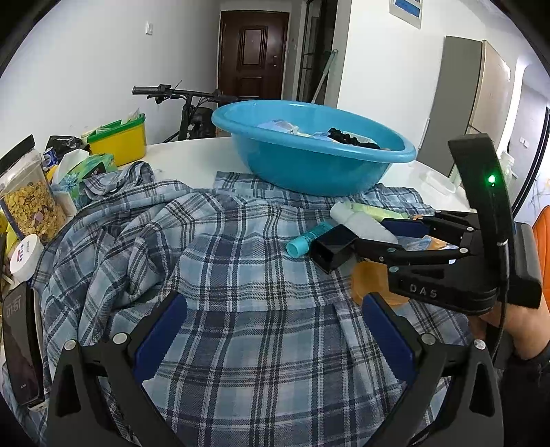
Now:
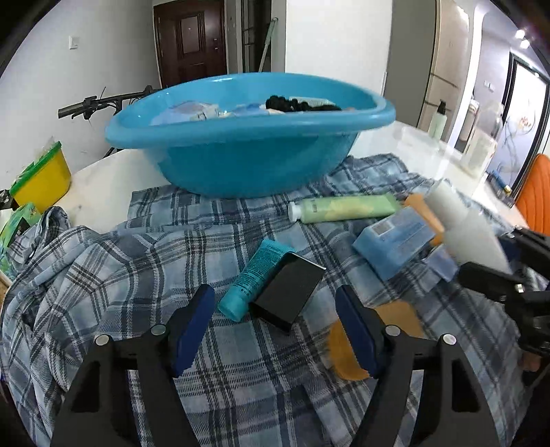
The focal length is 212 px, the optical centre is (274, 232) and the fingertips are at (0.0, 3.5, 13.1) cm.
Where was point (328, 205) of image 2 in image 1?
[361, 207]
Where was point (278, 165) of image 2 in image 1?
[335, 176]
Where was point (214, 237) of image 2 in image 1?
[286, 211]
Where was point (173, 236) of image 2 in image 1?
[260, 202]
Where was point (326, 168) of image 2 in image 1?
[362, 187]
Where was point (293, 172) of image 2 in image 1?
[341, 184]
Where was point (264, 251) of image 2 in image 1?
[318, 224]
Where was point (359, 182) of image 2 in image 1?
[384, 202]
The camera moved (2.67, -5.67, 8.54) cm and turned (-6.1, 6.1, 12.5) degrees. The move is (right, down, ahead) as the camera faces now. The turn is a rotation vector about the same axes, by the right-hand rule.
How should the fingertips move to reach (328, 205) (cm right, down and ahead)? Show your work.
In image 1: (361, 207)
Lens distortion: small
Corrected for the turn = (361, 207) rotated by (6.1, -6.1, -12.5) degrees = (328, 169)
Shift in y = 169 - 205 = -36 px
Pixels from centre = 169 - 232 = -63 px
Depth = (focal length * move down - pixels from centre * move ahead) / shift = (212 * (-5.67) - (-63) * 8.54) / (-36) = (-1202.04 - (-538.02)) / (-36) = -664.02 / (-36) = 18.4 cm
Right of the camera = (x - centre x) * depth / focal length = (328 - 274) * 18.4 / 212 = 4.7 cm
Down from the camera = (y - centre y) * depth / focal length = (205 - 232) * 18.4 / 212 = -2.3 cm
From the fingertips = (right, down, depth) - fingertips = (4.7, -2.3, 18.4) - (0.0, 3.5, 13.1) = (4.7, -5.8, 5.3) cm
Would the fingertips close on that exact spot? no
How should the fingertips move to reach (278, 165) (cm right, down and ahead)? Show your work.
In image 1: (335, 176)
Lens distortion: too large to triangulate
Estimated depth: about 15.6 cm
Right of the camera: about 0.4 cm
Down from the camera: about -5.1 cm
From the fingertips = (right, down, depth) - fingertips = (0.4, -5.1, 15.6) - (0.0, 3.5, 13.1) = (0.4, -8.6, 2.5) cm
Would the fingertips close on that exact spot? no
